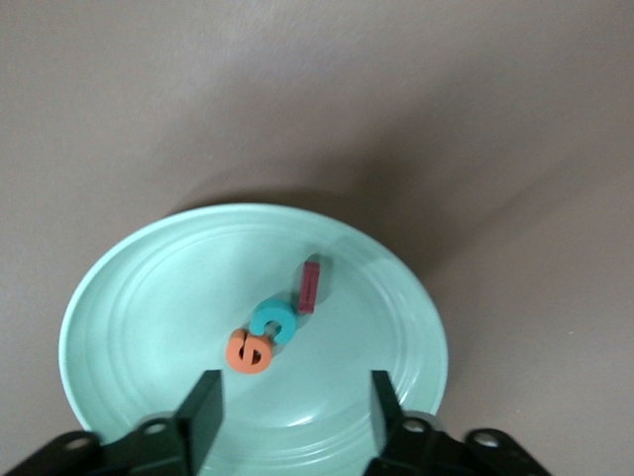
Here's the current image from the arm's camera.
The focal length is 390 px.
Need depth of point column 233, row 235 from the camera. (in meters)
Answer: About 0.180 m.
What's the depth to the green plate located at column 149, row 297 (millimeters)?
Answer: About 195 mm.
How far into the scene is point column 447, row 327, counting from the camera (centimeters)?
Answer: About 22.2 cm.
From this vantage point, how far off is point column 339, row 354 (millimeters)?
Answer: About 215 mm.
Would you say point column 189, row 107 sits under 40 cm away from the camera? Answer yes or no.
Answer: Yes.
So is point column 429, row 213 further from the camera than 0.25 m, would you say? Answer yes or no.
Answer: No.
